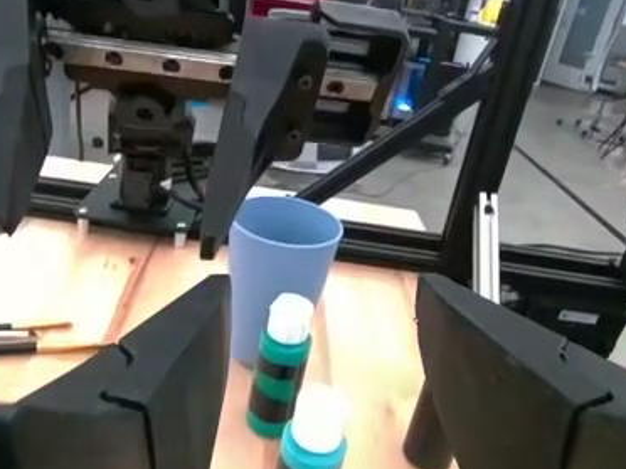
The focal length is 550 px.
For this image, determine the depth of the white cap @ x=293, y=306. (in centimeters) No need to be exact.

34

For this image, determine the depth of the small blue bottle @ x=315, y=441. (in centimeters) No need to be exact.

27

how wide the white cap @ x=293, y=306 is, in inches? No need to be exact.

1

